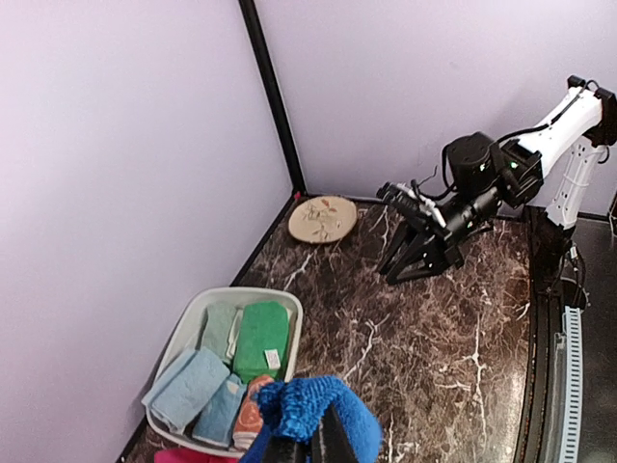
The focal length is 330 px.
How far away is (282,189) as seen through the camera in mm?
1059

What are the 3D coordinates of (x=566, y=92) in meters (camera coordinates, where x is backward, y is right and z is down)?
(-0.544, 0.615, -0.325)

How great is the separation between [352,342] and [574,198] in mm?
540

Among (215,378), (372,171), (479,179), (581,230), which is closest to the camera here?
(479,179)

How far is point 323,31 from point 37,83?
2.165ft

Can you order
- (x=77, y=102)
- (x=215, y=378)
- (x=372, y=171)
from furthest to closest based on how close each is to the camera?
(x=372, y=171) > (x=215, y=378) > (x=77, y=102)

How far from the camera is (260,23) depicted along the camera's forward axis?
783 mm

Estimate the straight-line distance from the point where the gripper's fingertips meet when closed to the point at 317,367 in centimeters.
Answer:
58.0

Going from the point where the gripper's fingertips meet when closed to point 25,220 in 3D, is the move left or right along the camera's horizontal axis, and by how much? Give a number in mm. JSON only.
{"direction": "left", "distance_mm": 424}

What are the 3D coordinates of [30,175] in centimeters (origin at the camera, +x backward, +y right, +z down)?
(-38.4, -41.3, -8.8)

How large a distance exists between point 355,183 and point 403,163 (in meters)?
0.18

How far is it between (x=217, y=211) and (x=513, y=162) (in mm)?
645

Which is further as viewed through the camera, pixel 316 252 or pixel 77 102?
pixel 316 252

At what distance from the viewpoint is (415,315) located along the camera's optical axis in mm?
660

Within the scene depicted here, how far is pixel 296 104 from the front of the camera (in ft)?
3.05

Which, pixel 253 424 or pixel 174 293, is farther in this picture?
pixel 174 293

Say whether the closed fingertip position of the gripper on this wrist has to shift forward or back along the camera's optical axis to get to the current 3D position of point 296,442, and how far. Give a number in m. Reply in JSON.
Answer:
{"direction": "back", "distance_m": 0.025}

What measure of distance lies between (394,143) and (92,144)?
746 millimetres

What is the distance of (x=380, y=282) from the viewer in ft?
2.45

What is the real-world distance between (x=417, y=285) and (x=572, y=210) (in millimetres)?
382

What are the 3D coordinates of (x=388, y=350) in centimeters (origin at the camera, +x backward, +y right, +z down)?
(-61.8, 17.5, 23.5)

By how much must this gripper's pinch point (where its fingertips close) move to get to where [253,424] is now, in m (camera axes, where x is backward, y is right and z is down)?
(-0.400, -0.083, 0.271)

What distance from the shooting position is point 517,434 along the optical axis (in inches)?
16.41

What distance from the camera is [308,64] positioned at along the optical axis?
82.1 cm

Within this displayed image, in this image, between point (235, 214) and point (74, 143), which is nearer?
point (74, 143)

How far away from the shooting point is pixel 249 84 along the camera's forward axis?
2.729 ft

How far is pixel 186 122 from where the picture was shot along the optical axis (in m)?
0.67
